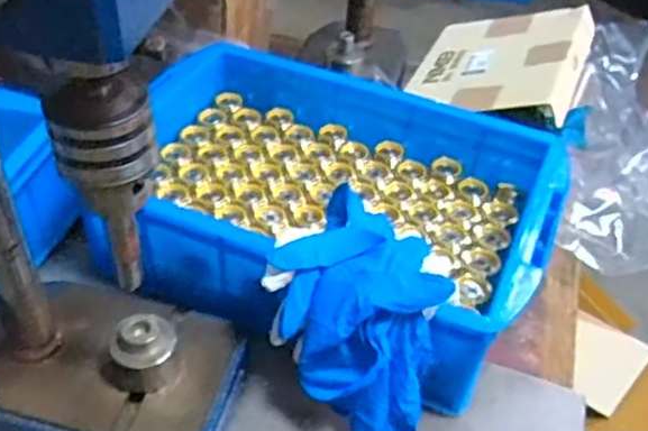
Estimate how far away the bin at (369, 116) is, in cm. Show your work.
Edges: (151, 109), (559, 225)
True size ~ 36.0 cm
Apparent size = sqrt((559 - 151)**2 + (225 - 109)**2) = 424 px
Focal length ~ 690 px
Distance = focal length * true size / apparent size = 690 * 36.0 / 424 = 58.6 cm
